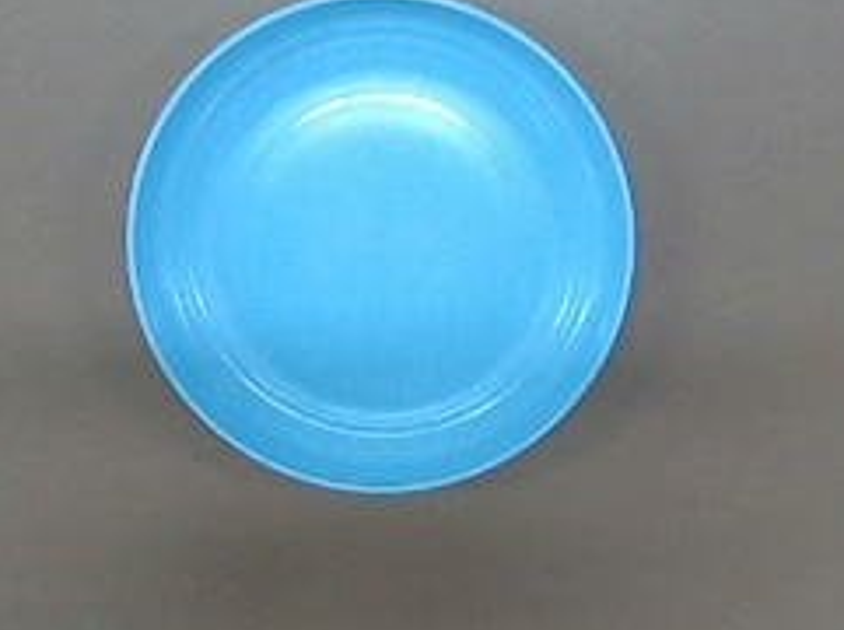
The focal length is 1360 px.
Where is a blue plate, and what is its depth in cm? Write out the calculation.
Location: (383, 243)
Edges: (124, 241), (635, 241)
Span in the image = 635 - 124 = 511 px
Physical span ≈ 19.9 cm
Distance from the camera = focal length · physical span / span in the image = 1360 · 19.9 / 511 = 53.0 cm
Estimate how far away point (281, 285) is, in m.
0.55
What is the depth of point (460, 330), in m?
0.55
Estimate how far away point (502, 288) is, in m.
0.55
